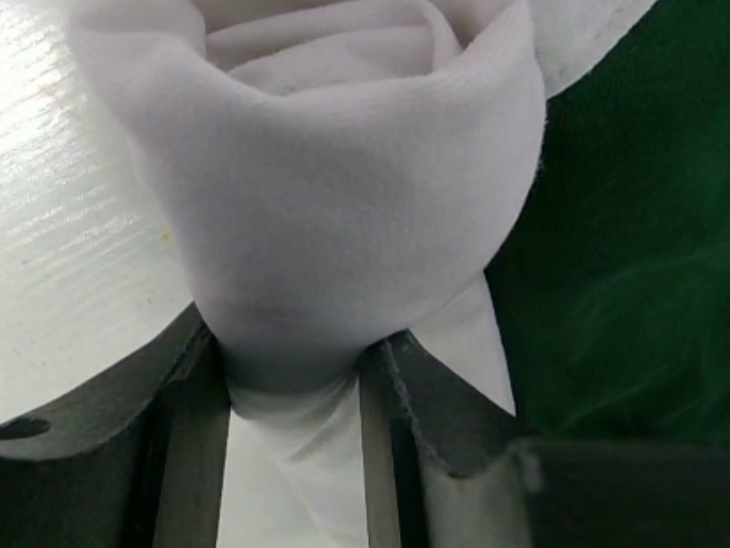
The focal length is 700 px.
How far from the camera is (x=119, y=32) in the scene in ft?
0.35

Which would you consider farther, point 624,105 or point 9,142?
point 624,105

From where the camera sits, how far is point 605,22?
0.13 metres

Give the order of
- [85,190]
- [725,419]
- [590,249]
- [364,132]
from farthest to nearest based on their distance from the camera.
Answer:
[725,419]
[590,249]
[85,190]
[364,132]

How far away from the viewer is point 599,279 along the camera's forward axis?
0.594 ft

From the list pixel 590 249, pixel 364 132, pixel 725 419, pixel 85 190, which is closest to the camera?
pixel 364 132

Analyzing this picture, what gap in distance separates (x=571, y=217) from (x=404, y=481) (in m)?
0.10

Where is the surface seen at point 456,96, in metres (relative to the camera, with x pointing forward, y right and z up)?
(0.104, 0.014, 0.027)

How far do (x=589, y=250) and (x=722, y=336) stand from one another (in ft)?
0.23

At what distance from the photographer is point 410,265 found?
0.394 feet

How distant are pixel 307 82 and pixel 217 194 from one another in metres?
0.02

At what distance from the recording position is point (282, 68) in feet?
0.35

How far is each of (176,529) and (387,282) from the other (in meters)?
0.05

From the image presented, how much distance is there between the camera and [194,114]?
9.8 cm

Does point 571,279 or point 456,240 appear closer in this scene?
point 456,240

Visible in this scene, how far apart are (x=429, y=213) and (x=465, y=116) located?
0.056ft

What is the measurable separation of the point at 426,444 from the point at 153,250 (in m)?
0.10

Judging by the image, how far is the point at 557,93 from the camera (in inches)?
5.39

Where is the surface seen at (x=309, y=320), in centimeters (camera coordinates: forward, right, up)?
(12.4, -1.0, -0.8)

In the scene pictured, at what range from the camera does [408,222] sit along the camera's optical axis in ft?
0.37

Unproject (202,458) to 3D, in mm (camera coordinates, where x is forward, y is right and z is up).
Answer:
(113, -26, -30)

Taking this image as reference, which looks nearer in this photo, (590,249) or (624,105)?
(624,105)

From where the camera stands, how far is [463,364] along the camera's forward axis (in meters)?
0.17
